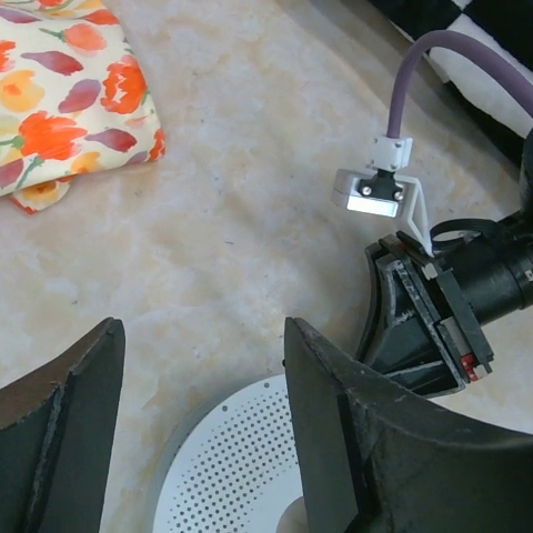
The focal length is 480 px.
> What's the z-distance of the spool @ (238, 479) from the camera?
I'd estimate 28.3 cm.
> I need to line up with the spool @ (238, 479). How far sideways?
It's 2.0 cm right.
